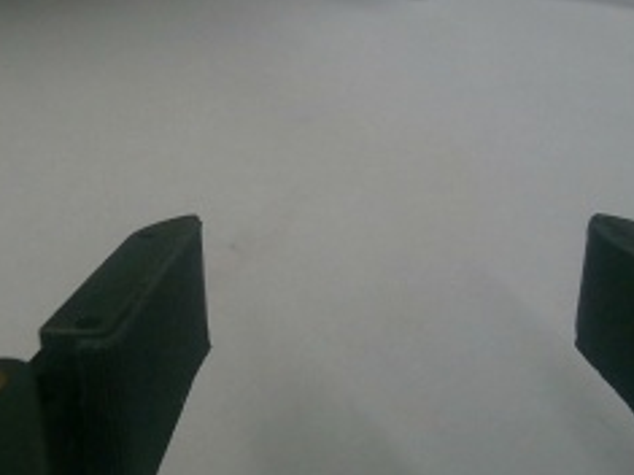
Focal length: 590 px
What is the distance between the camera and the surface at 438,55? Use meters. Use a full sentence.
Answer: In this image, the depth of the surface at 438,55 is roughly 0.253 m.
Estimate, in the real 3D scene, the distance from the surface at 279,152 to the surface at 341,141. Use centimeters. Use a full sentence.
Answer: The surface at 279,152 and the surface at 341,141 sit about 2.3 cm from each other.
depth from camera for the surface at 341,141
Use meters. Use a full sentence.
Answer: The range from the camera to the surface at 341,141 is 0.215 m.
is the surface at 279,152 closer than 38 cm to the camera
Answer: yes
